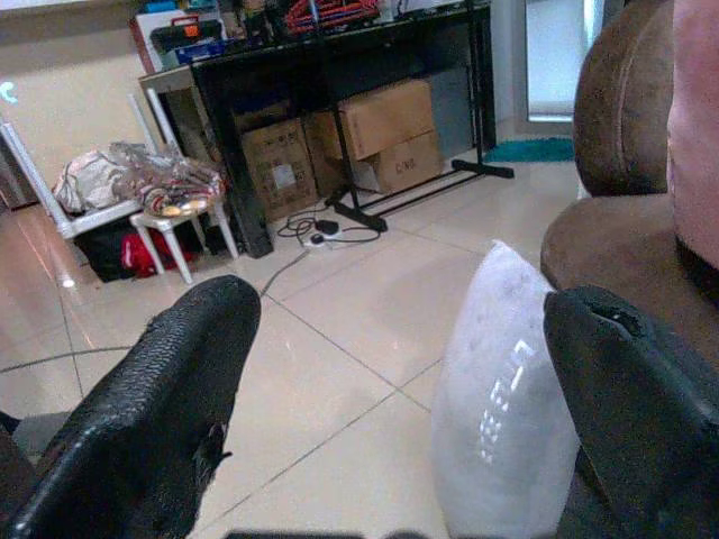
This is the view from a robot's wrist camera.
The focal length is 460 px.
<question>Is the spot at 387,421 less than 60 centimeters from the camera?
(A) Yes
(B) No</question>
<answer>B</answer>
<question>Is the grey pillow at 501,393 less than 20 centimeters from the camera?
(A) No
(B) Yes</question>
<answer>A</answer>
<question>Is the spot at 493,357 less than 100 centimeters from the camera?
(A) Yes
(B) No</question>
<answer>A</answer>
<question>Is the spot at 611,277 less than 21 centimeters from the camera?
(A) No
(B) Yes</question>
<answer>A</answer>
